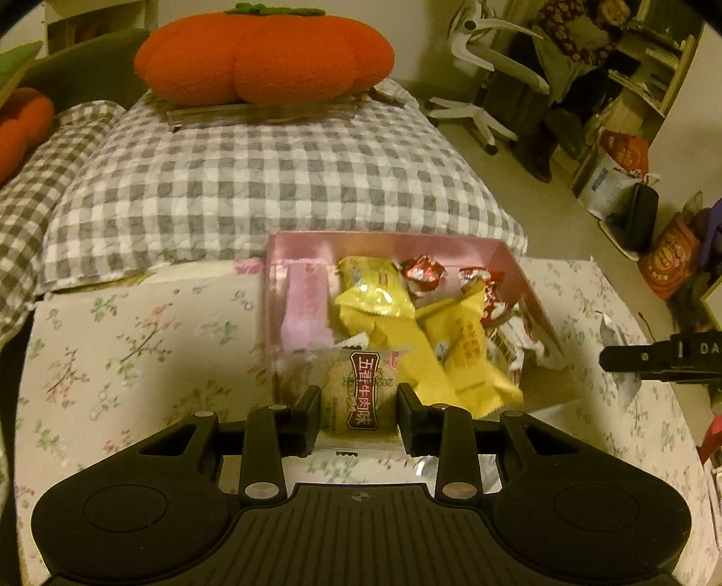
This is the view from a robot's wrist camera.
Let me know the depth of point (213, 524). In centimeters, please.
4.7
Estimate the real-world distance between point (213, 524) and point (585, 113). In centimeters, please.
179.5
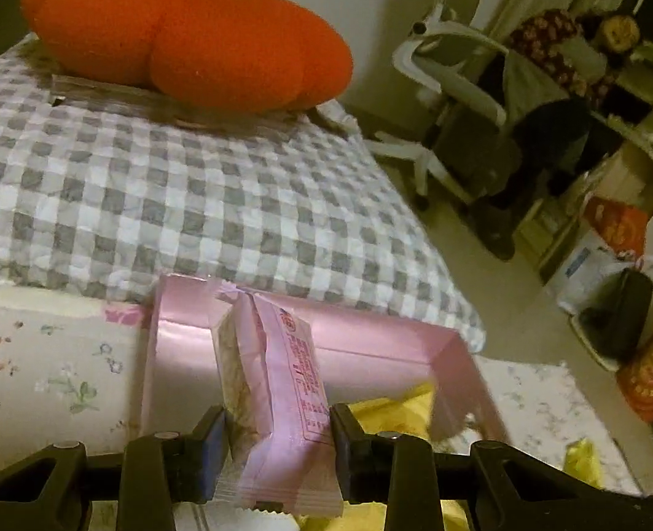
Let me know the depth of point (508, 128). In centimeters, please.
145.7
Estimate the real-world distance between point (212, 387) and point (441, 305). In centimeters, please.
23.5
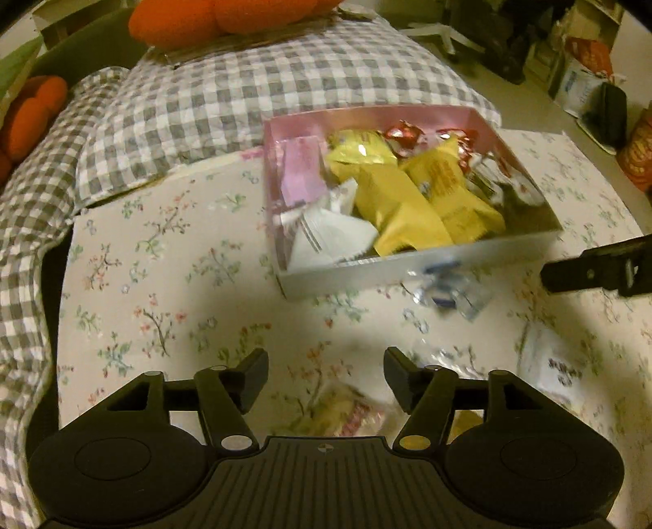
Let me know the depth of point (269, 169). In centimeters, please.
25.0
Estimate the real-world distance between point (558, 216) and point (524, 237). In centimeters, please.
14.1
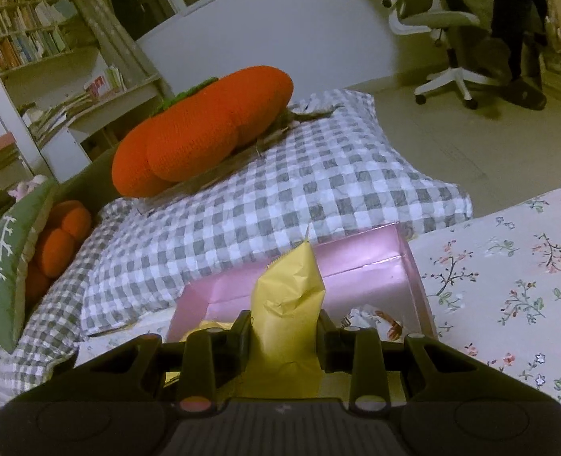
Let me know the depth of point (123, 51). In centimeters, please.
156.1
Estimate the real-world distance between point (188, 324) and point (176, 286). In centimeters, please.
7.2
